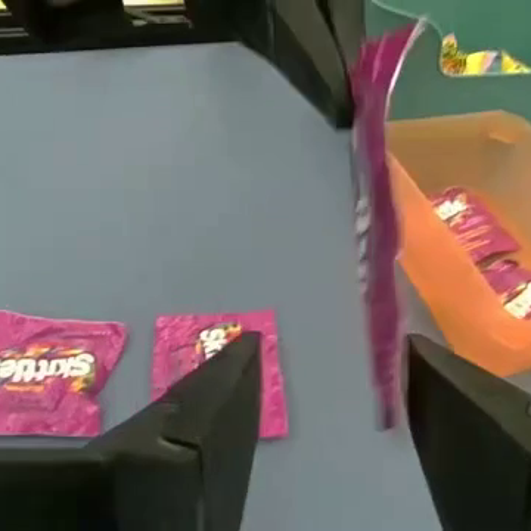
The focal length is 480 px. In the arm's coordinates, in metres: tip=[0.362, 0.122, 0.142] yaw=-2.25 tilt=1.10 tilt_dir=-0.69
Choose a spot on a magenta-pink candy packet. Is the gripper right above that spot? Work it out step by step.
Magenta-pink candy packet: pixel (484, 238)
Going straight down, the gripper lands at: (313, 529)
Offset right in the picture ≈ 0.132 m
Offset up in the picture ≈ 0.195 m
Picture right, in the arm's axes = (cos(yaw), sin(yaw)) = (cos(-2.25), sin(-2.25)) = (-0.628, -0.778)
Picture up, in the arm's axes = (-sin(yaw), cos(yaw)) = (0.778, -0.628)
Move = offset right × picture right + offset up × picture up = 0.132 × (-0.628, -0.778) + 0.195 × (0.778, -0.628) = (0.069, -0.225) m
Target = tip + move = (0.362, 0.122) + (0.069, -0.225) = (0.431, -0.103) m
Length of the move = √(0.069² + (-0.225)²) = 0.235 m
Lined up (within 0.02 m)? 0.235 ≥ 0.02, so no
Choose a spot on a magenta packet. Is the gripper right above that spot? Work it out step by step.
Magenta packet: pixel (42, 360)
Going straight down, the gripper lands at: (313, 529)
Offset right in the picture ≈ -0.145 m
Offset up in the picture ≈ 0.078 m
Picture right, in the arm's axes = (cos(yaw), sin(yaw)) = (cos(-2.25), sin(-2.25)) = (-0.628, -0.778)
Picture up, in the arm's axes = (-sin(yaw), cos(yaw)) = (0.778, -0.628)
Move = offset right × picture right + offset up × picture up = -0.145 × (-0.628, -0.778) + 0.078 × (0.778, -0.628) = (0.152, 0.064) m
Target = tip + move = (0.362, 0.122) + (0.152, 0.064) = (0.514, 0.186) m
Length of the move = √(0.152² + 0.064²) = 0.165 m
Lined up (within 0.02 m)? 0.165 ≥ 0.02, so no
